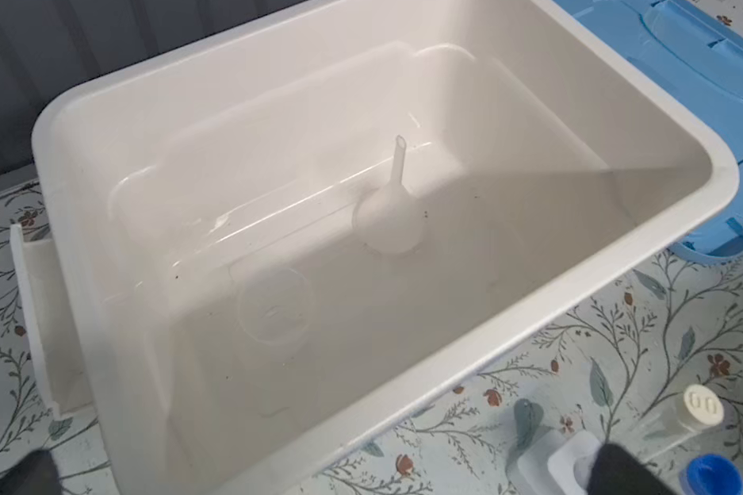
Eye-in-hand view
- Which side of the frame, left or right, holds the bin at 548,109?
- right
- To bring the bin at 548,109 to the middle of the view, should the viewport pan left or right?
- right
